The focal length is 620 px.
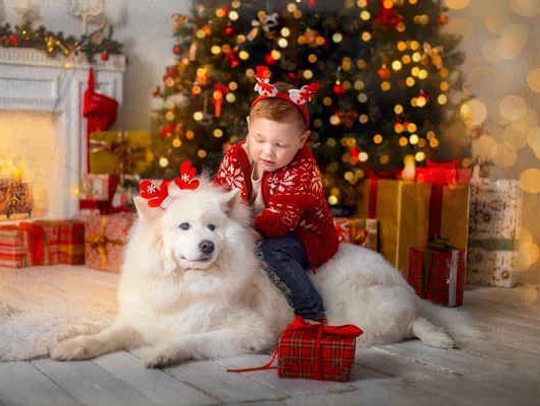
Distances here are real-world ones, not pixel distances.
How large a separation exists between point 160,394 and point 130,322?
0.38 metres

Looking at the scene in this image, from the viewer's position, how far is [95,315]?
1865mm

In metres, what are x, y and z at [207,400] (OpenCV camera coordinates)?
(-0.12, 0.38, 1.18)

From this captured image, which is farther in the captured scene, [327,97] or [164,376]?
[327,97]

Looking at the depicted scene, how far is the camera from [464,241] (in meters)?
2.64

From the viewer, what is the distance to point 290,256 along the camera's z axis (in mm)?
1712

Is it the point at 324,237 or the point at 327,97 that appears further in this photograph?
the point at 327,97

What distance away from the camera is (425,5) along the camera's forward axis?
313 centimetres

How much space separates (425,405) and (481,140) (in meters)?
2.06

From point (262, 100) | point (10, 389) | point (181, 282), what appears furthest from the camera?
point (262, 100)

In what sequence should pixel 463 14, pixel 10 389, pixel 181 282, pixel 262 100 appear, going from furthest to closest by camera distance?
pixel 463 14 → pixel 262 100 → pixel 181 282 → pixel 10 389

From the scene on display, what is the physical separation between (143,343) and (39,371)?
0.28 m

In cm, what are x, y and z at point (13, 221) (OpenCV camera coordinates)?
(-120, 9, 290)

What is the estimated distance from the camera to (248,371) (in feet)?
4.51

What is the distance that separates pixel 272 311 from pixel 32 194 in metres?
1.71

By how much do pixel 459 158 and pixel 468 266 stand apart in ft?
2.24

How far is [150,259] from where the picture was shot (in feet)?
4.90

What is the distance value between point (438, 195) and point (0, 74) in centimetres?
206

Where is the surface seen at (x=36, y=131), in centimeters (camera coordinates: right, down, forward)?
(-109, -34, 290)

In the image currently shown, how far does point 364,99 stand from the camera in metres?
3.03

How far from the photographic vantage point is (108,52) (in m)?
3.37

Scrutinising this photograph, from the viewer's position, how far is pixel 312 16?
2987 mm
